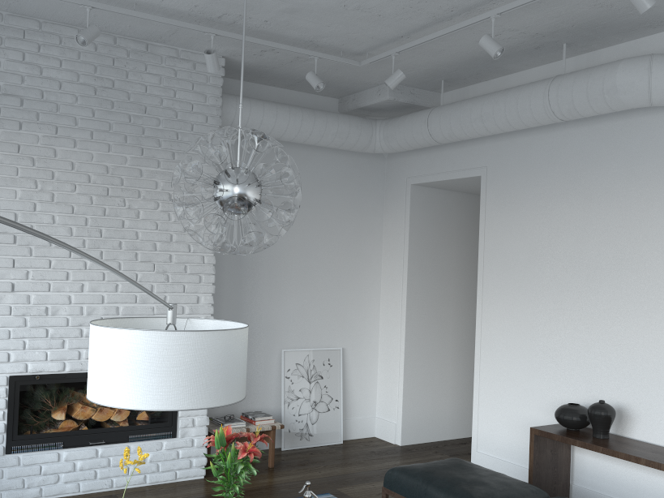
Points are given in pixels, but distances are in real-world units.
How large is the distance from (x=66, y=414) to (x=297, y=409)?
2.16m

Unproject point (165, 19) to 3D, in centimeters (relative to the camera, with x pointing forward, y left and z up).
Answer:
(457, 105, 145)

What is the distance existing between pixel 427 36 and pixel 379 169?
2436 millimetres

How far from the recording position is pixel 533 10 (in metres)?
4.29

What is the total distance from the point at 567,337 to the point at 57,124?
12.6ft

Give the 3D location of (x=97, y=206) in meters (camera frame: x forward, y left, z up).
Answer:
(5.05, 1.64, 0.30)

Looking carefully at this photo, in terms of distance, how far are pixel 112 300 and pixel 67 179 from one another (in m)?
0.89

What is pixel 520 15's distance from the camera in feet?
14.4

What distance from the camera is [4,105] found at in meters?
4.74

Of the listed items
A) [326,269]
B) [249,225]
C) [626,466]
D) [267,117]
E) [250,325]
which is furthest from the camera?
[326,269]

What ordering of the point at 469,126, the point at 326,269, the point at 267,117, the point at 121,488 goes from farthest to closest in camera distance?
1. the point at 326,269
2. the point at 267,117
3. the point at 469,126
4. the point at 121,488

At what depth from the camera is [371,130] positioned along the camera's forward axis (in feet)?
21.0

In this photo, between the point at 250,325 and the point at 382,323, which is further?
the point at 382,323

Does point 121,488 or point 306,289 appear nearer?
point 121,488

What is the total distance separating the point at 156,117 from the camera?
5.28m

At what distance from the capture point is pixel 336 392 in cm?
670

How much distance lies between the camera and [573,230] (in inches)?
200

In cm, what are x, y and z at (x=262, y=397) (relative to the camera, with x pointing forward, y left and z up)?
(637, 62, -132)

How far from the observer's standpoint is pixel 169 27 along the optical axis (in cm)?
493

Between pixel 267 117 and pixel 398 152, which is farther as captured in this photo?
pixel 398 152

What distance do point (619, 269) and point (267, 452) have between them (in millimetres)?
3343

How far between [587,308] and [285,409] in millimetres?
2815

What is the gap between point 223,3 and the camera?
4.42 m
